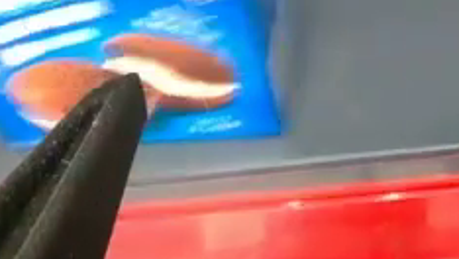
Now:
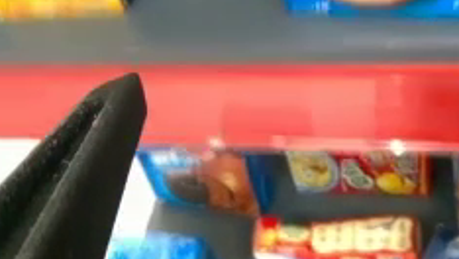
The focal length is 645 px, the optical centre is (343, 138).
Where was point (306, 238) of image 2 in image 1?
out of view
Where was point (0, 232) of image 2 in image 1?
on the gripper
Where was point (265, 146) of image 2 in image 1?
out of view
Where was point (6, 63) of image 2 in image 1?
out of view
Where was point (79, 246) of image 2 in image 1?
on the gripper
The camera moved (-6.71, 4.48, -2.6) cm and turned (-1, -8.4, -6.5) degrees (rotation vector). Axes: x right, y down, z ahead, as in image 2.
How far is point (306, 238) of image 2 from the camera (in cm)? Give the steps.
Match in image 1: out of view, so can't triangulate
Depth by eye ≈ 57.7 cm
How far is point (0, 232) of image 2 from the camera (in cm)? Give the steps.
Match in image 1: it moves with the camera, so can't triangulate
Depth by eye ≈ 8.6 cm
